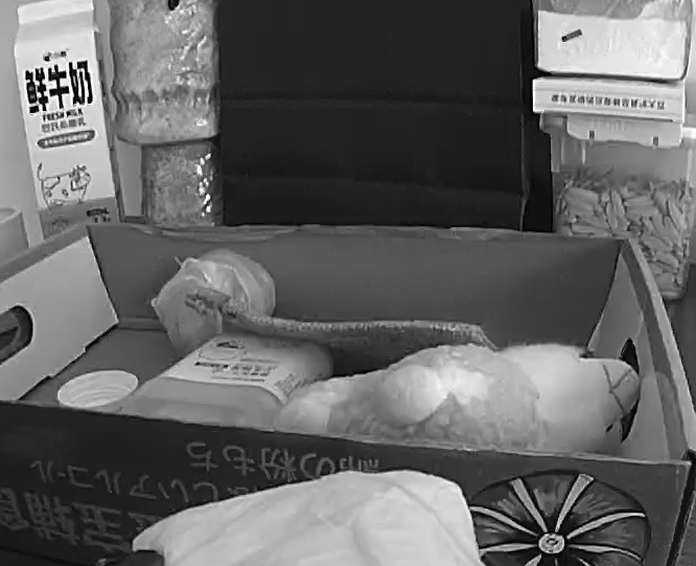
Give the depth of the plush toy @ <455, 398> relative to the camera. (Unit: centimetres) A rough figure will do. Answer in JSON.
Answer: {"answer_cm": 23}
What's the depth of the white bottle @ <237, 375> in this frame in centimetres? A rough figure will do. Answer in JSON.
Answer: {"answer_cm": 31}
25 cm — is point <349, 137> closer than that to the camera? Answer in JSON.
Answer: {"answer": false}
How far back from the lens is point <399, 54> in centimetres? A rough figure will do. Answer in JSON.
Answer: {"answer_cm": 55}
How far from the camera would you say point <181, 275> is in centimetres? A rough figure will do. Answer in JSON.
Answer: {"answer_cm": 41}
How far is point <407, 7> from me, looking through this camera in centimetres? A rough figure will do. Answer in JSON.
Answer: {"answer_cm": 53}
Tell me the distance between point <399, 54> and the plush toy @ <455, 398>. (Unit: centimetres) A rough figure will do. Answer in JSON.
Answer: {"answer_cm": 38}
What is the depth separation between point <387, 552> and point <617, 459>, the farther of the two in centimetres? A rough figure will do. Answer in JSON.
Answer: {"answer_cm": 8}
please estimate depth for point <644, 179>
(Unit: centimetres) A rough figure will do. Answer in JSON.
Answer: {"answer_cm": 49}
